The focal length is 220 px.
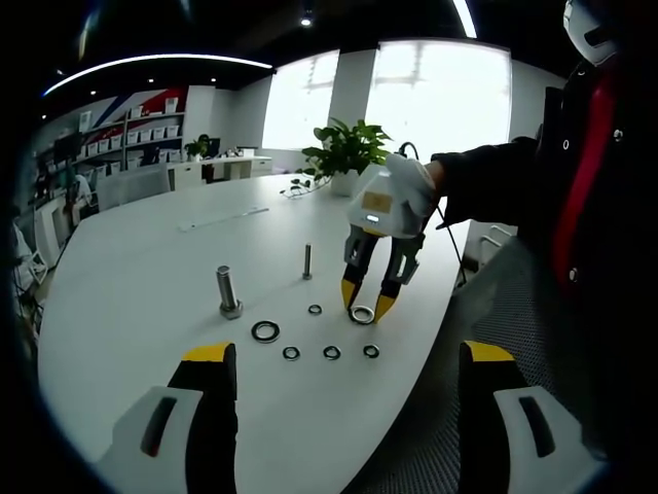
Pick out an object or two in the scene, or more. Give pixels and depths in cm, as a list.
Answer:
- small bolt (306, 260): 33.7 cm

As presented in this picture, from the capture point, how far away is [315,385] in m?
0.185

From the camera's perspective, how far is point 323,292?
1.065 feet

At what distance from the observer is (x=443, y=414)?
14.6cm

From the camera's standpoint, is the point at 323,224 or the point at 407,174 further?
the point at 323,224

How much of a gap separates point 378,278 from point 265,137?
4.402m

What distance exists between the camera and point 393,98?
216.9 centimetres

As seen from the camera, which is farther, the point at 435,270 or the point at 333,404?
the point at 435,270

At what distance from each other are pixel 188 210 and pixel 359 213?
2.178 feet

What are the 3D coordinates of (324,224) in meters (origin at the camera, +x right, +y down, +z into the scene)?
(-0.045, -0.072, 0.587)

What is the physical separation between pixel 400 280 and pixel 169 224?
0.605m

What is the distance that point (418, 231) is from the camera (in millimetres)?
196

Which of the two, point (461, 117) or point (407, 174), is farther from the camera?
point (461, 117)

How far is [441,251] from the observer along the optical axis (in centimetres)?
52.9

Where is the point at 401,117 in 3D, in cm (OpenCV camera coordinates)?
(73.2, -162.1, 221.6)

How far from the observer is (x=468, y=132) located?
183.3cm

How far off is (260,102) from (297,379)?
16.373 ft

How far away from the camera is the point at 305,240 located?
19.12 inches
